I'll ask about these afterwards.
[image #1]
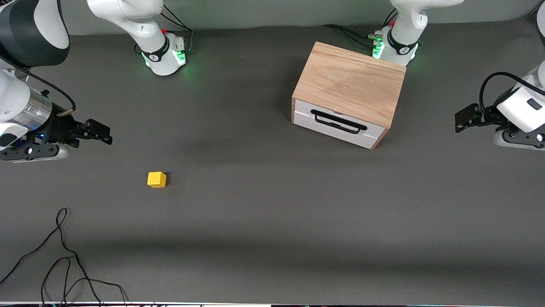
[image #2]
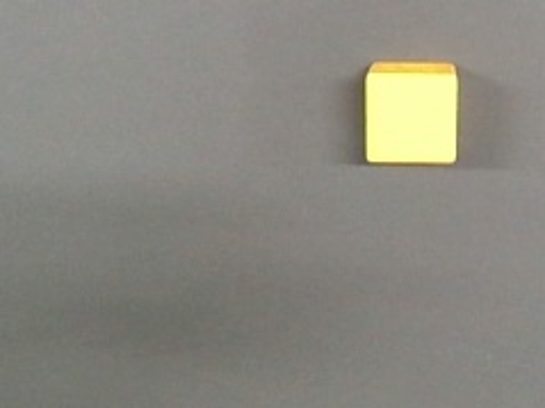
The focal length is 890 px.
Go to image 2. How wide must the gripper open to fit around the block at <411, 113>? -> 5.3 centimeters
